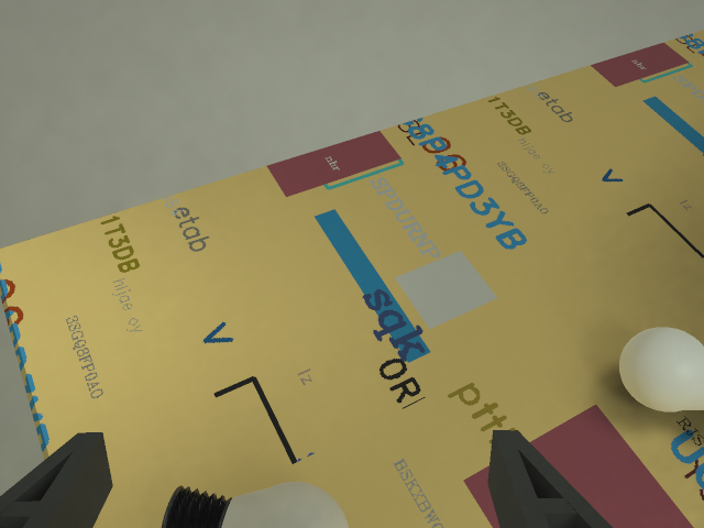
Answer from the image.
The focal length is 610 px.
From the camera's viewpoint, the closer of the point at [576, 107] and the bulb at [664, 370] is the bulb at [664, 370].
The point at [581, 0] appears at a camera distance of 195.7cm.
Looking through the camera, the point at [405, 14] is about 181.7cm away.
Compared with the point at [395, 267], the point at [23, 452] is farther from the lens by 71.9cm.
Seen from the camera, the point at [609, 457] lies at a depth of 22.5cm.
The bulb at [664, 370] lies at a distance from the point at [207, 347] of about 16.7cm.
